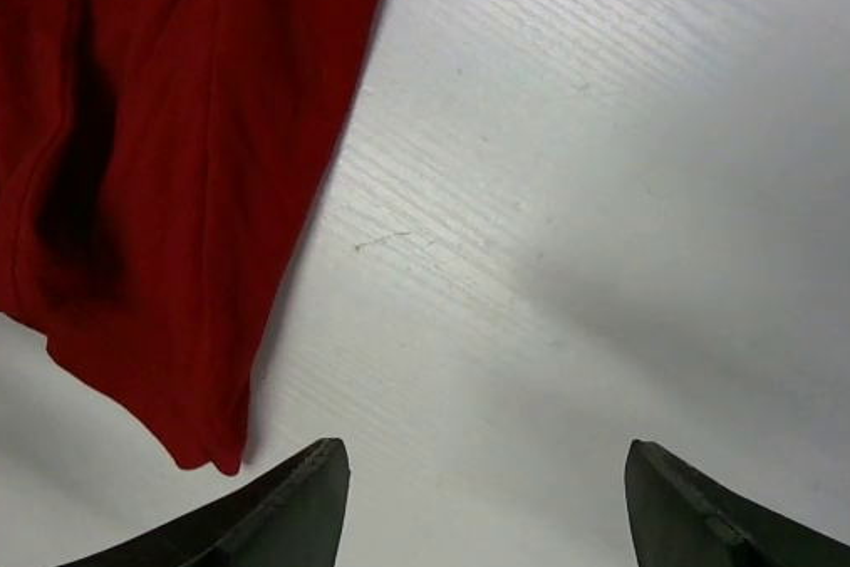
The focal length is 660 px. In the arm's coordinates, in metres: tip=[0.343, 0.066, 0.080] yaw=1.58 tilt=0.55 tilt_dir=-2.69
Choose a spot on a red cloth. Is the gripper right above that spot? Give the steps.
Red cloth: at (151, 108)
Going straight down, the gripper lands at: (546, 344)
Error right in the image ≈ -0.128 m
Error up in the image ≈ 0.075 m
Image right, in the arm's axes = (cos(yaw), sin(yaw)) = (cos(1.58), sin(1.58)) = (-0.009, 1.000)
Image up, in the arm's axes = (-sin(yaw), cos(yaw)) = (-1.000, -0.009)
Move = error right · image right + error up · image up = -0.128 · (-0.009, 1.000) + 0.075 · (-1.000, -0.009) = (-0.074, -0.129) m
Target = tip + move = (0.343, 0.066) + (-0.074, -0.129) = (0.269, -0.063) m
Distance to move = √((-0.074)² + (-0.129)²) = 0.149 m
Lined up (within 0.02 m)? 0.149 ≥ 0.02, so no
